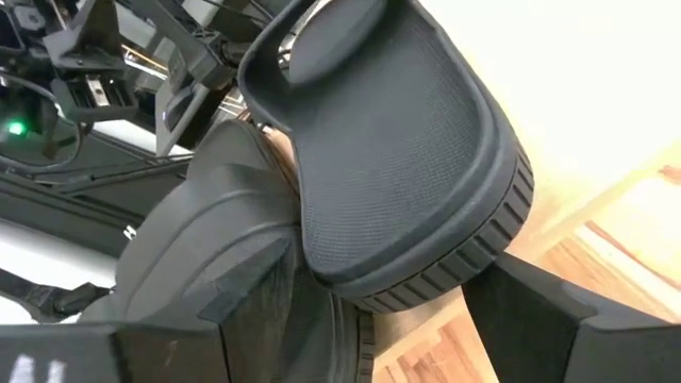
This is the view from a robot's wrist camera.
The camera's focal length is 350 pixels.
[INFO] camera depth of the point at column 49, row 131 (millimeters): 339
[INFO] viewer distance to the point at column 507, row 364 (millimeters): 79
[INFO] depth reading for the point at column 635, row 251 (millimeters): 212
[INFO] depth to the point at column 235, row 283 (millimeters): 72
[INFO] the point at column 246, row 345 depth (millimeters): 67
